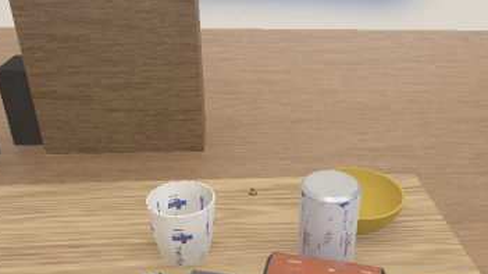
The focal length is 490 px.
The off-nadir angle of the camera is 65 deg.
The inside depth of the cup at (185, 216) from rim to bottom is 7.1 cm.
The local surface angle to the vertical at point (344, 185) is 90 deg.
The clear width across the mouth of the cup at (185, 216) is 7.6 cm.
